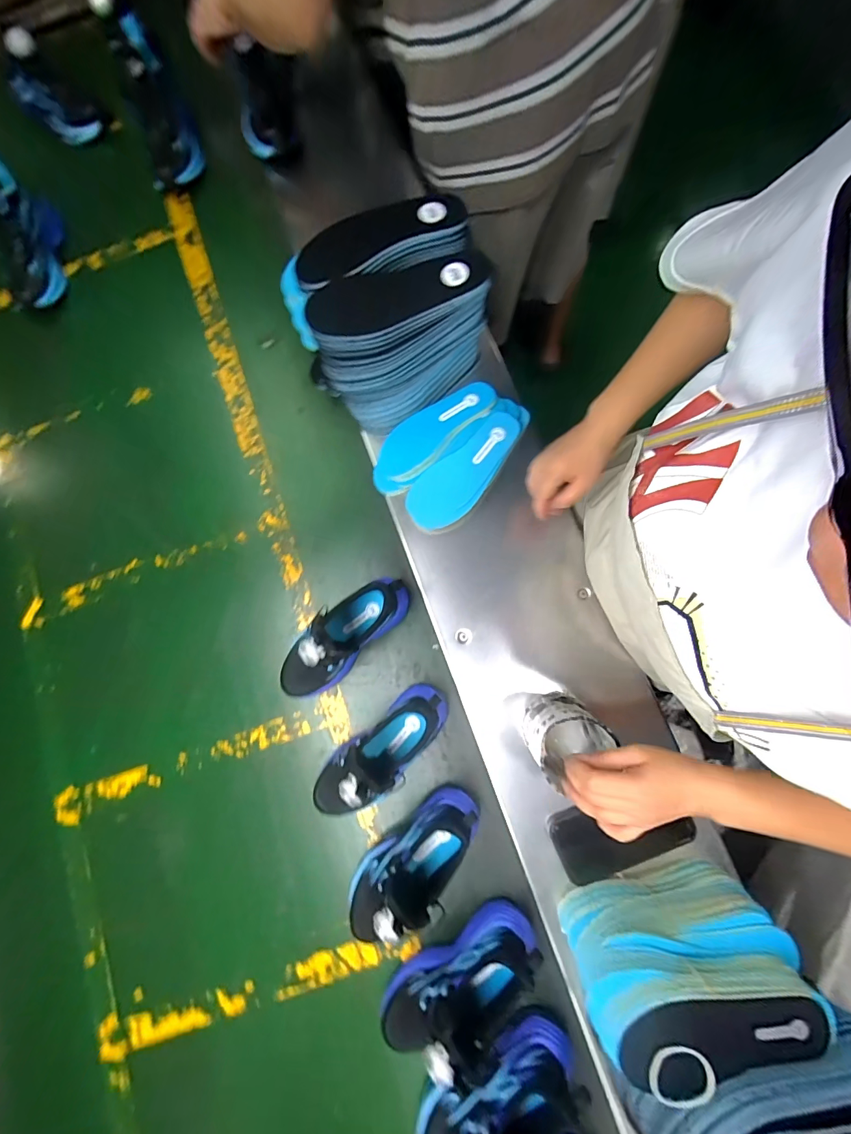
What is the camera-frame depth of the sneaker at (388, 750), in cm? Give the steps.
Edge pixels: (317, 809), (446, 699)
Physical size across the line of sight ≈ 20.8 cm
Apparent size = √((446 - 317)² + (809 - 699)²) = 170 px
Focal length ≈ 400 px
Depth = focal length · physical size / apparent size = 400 · 20.8 / 170 = 48.9 cm
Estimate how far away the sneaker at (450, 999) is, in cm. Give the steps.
Edge pixels: (511, 899), (403, 1053)
Physical size across the line of sight ≈ 21.1 cm
Apparent size = √((511 - 403)² + (1053 - 899)²) = 188 px
Depth = focal length · physical size / apparent size = 400 · 21.1 / 188 = 44.9 cm
